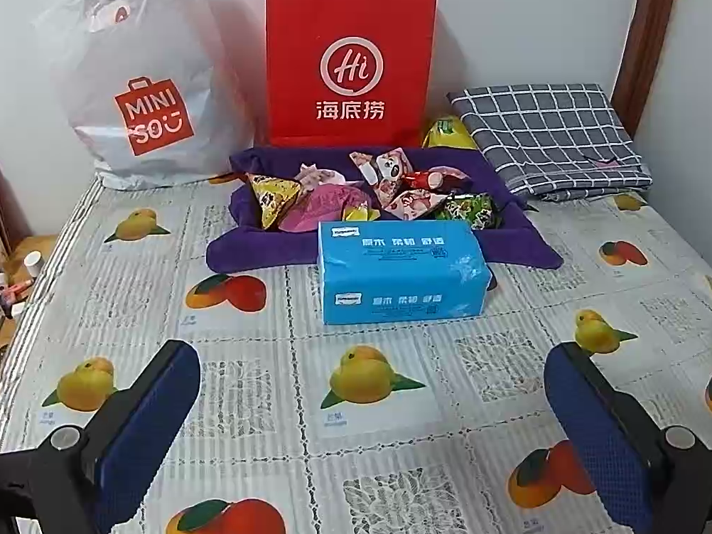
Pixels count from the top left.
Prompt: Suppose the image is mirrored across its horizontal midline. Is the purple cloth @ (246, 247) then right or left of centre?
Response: left

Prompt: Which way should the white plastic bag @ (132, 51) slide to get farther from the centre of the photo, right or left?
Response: left

